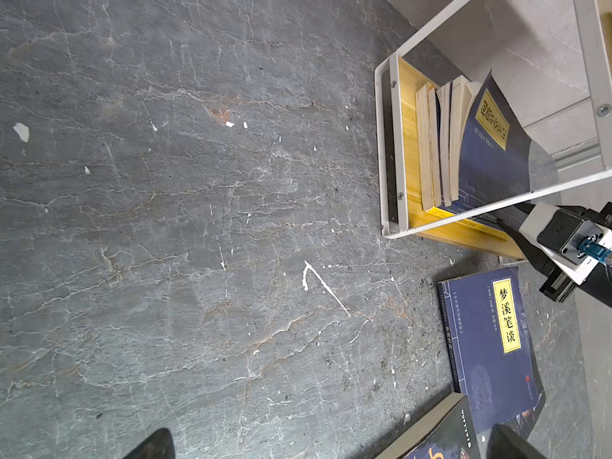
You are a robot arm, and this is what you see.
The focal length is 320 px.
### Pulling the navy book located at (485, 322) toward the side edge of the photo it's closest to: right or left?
right

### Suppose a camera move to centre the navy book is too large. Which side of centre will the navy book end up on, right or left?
left

